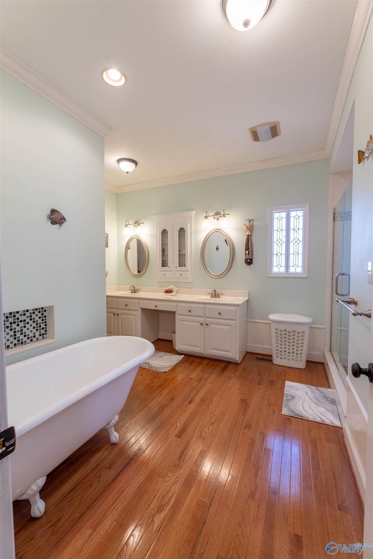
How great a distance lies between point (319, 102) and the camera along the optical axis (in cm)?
215

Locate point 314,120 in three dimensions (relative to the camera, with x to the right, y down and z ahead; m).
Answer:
(1.30, -1.62, 2.42)

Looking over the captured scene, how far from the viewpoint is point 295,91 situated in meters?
2.02

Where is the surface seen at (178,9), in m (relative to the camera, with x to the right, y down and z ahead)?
(-0.05, -1.58, 1.39)

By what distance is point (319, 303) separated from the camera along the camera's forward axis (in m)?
3.16

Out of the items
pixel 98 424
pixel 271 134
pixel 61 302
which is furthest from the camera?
pixel 271 134

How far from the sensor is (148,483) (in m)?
1.42

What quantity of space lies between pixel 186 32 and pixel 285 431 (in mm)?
2906

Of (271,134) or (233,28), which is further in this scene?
(271,134)

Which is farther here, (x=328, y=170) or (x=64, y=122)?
(x=328, y=170)

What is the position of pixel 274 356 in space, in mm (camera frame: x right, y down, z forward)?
(1151, 1013, 3125)

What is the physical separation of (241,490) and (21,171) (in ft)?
8.54

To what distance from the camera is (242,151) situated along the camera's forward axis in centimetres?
308

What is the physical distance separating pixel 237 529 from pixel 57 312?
6.28 ft

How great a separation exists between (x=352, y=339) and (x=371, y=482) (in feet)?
3.27

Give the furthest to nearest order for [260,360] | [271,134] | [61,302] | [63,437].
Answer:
[260,360] → [271,134] → [61,302] → [63,437]

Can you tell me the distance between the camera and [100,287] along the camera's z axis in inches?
100

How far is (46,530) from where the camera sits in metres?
1.16

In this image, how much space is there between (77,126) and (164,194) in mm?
1918

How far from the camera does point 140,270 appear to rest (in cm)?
432

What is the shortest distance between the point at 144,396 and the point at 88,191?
213 centimetres

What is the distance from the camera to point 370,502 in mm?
797

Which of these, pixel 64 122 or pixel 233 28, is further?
pixel 64 122
